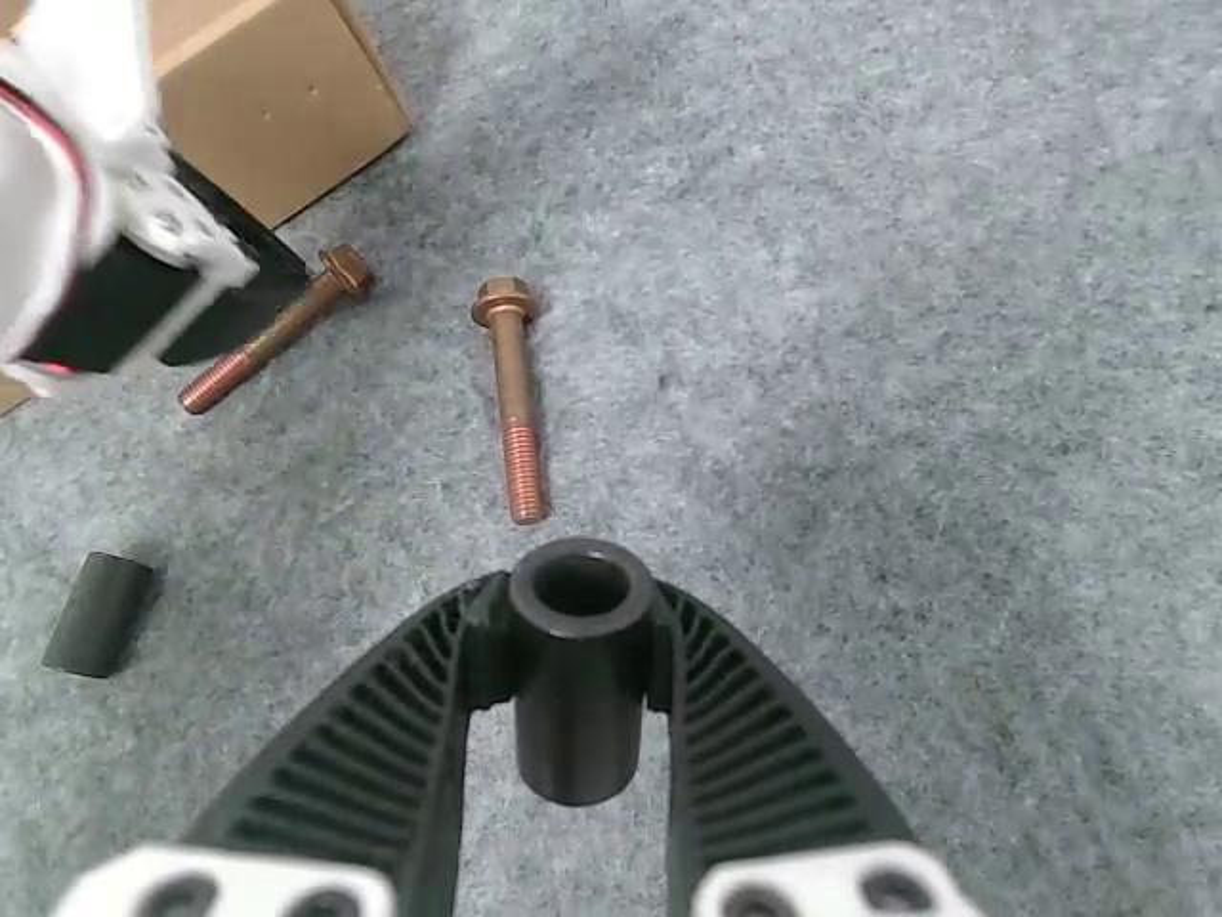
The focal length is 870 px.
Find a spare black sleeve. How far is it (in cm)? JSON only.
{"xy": [102, 612], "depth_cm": 24.4}
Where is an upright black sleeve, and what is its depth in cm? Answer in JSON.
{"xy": [577, 690], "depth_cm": 11.7}
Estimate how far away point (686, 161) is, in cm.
27.4
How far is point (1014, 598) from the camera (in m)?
0.21
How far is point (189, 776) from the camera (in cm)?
23.5
